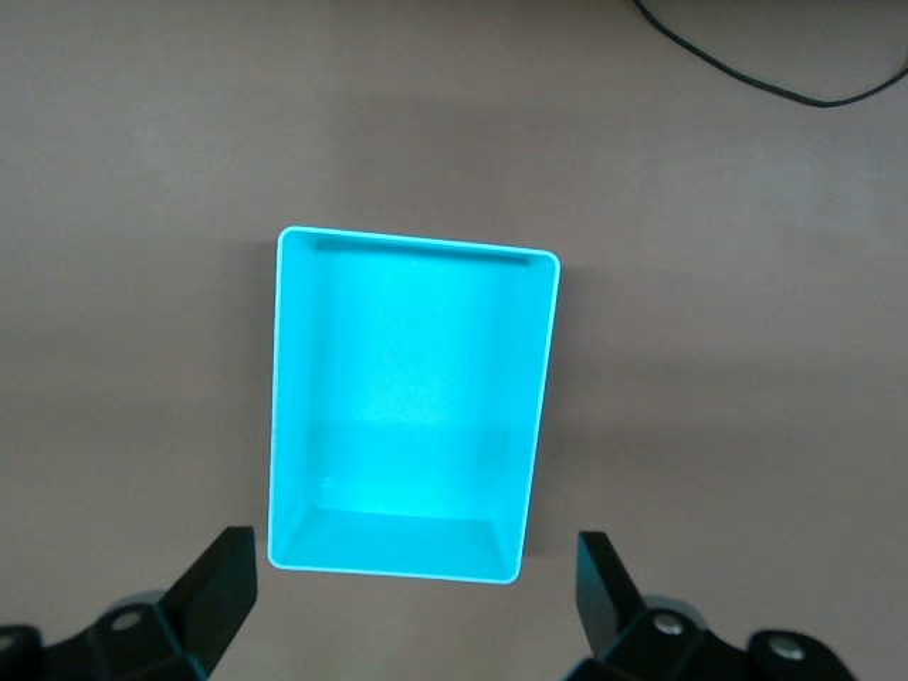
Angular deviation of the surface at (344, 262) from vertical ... 89°
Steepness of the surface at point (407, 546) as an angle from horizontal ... 87°
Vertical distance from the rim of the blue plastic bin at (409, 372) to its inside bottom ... 0.104 metres
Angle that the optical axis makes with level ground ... 79°
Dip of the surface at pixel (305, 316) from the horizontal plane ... 86°
